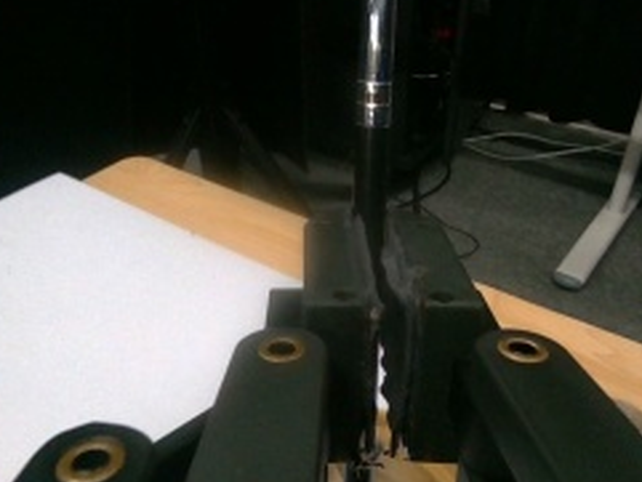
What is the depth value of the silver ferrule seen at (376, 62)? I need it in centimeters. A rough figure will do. 9
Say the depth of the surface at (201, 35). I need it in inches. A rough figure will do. 55
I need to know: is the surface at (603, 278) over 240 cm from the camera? no
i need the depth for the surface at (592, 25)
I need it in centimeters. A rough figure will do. 190
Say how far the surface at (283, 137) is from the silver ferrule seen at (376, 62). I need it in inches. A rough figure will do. 60
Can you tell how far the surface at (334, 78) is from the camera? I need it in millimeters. 1511
